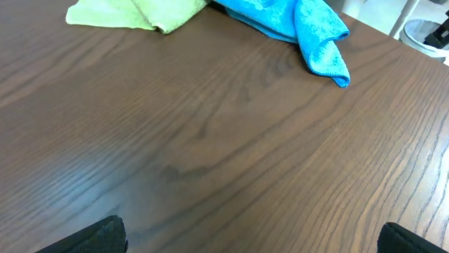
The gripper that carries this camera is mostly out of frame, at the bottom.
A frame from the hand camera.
Robot, how far are your fingertips from the blue cloth at (302, 23)? Answer in centimetres.

The fingertips are 32.4 centimeters from the blue cloth at (302, 23).

Tell me the gap between the fingertips and the lime-green cloth at (148, 15). Answer in centimetres.

It measures 36.6 centimeters.

